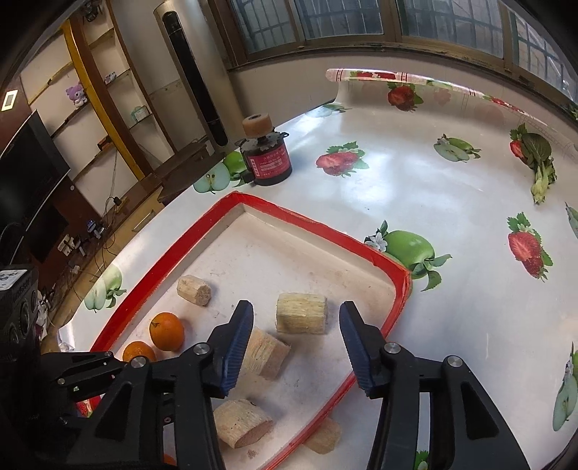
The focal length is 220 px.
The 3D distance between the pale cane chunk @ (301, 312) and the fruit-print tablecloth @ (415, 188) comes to 19.4 cm.
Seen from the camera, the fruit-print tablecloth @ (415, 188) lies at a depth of 22.3 cm.
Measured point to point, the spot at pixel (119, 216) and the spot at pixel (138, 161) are 50.3 cm apart.
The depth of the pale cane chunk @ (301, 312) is 14.3 cm.
